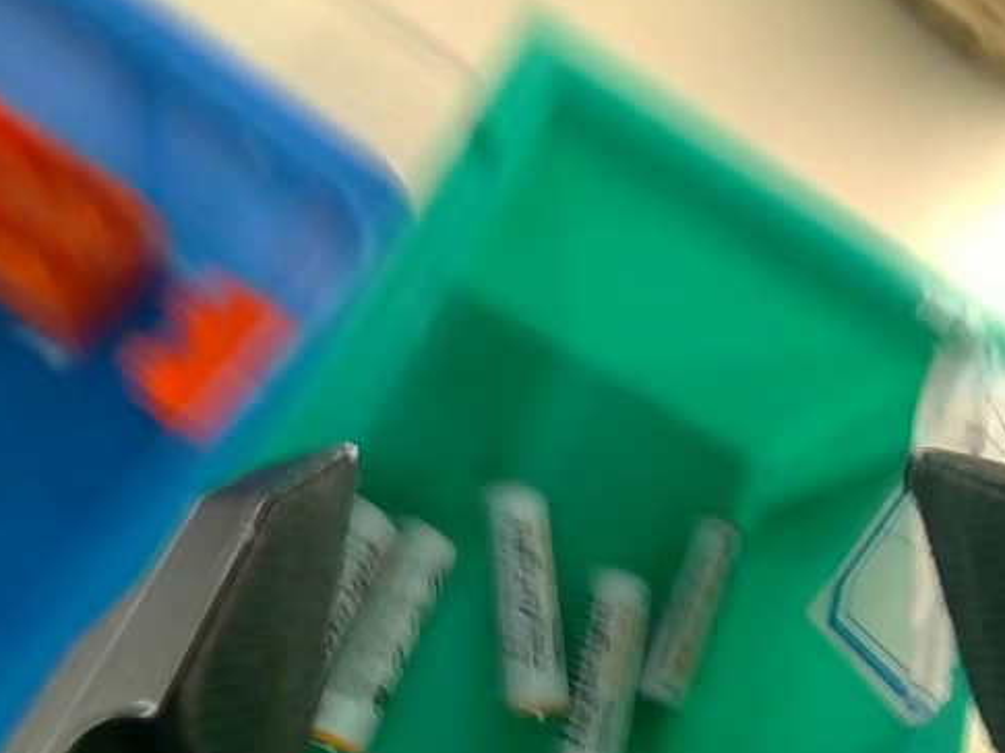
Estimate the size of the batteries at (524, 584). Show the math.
True size ≈ 5.6 cm
Opposite edges: (514, 483), (538, 718)
Size in the image = √((538 - 514)² + (718 - 483)²) = 236 px
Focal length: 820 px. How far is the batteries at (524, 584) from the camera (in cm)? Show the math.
Depth = focal length × true size / size in the image = 820 × 5.6 / 236 = 19.5 cm
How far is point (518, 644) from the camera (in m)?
0.191
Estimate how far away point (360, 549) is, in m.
0.182
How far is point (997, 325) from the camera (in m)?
0.161
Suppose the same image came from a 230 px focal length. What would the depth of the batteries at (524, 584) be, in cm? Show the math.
Depth = focal length × true size / size in the image = 230 × 5.6 / 236 = 5.5 cm
